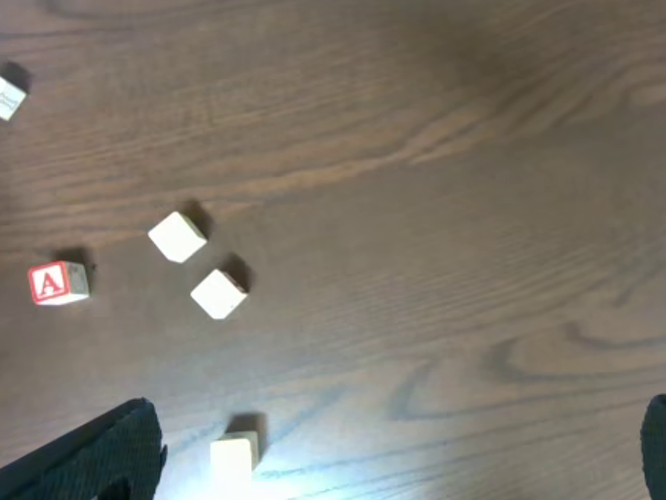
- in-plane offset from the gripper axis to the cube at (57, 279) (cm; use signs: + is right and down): (-28.3, 11.9)
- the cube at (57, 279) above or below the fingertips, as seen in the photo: above
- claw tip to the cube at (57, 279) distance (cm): 42.2
